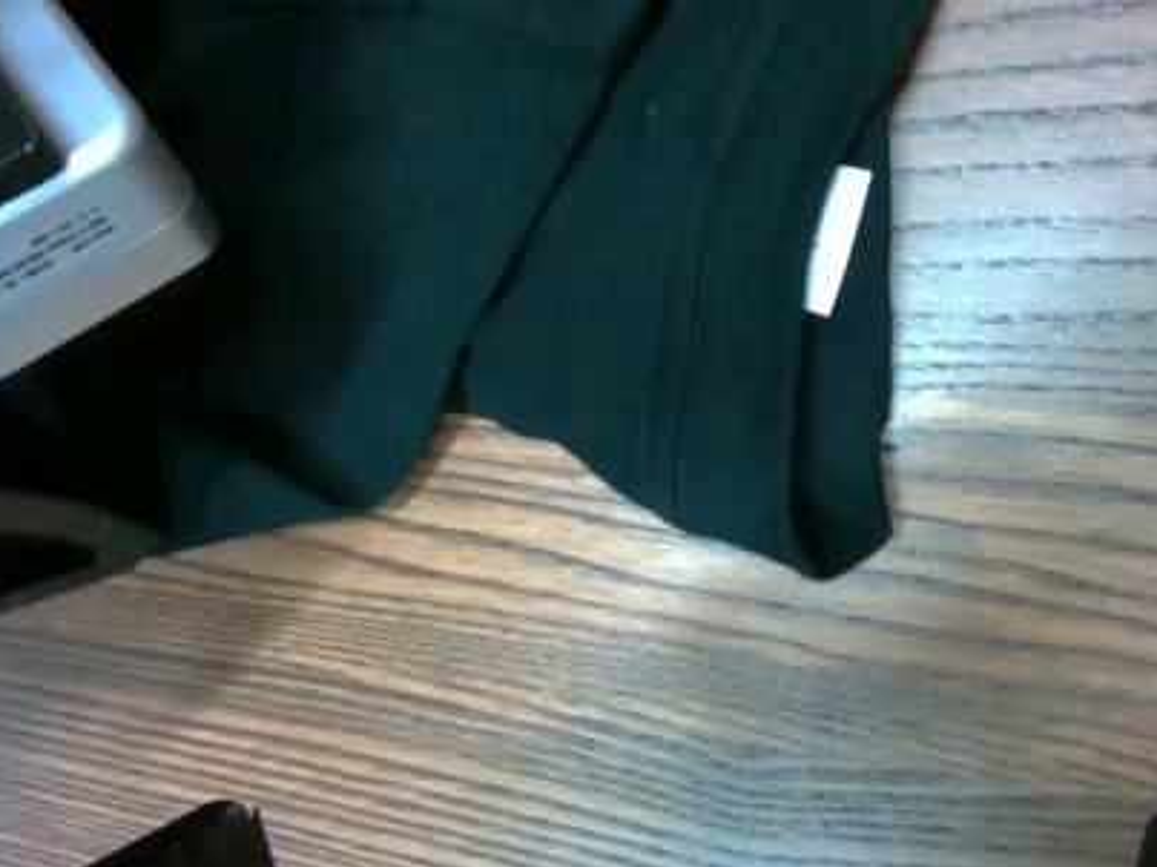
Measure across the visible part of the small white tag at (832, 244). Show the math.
Real size ≈ 2.8 cm
Edges: (813, 310), (855, 167)
Size in pixels = √((855 - 813)² + (310 - 167)²) = 149 px
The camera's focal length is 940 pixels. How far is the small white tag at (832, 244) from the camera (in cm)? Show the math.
Distance = focal length · real size / size in pixels = 940 · 2.8 / 149 = 17.7 cm
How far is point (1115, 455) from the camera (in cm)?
17.1
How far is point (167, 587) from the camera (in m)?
0.22
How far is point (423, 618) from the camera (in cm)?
20.7
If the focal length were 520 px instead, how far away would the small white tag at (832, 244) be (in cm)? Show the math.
Distance = focal length · real size / size in pixels = 520 · 2.8 / 149 = 9.8 cm
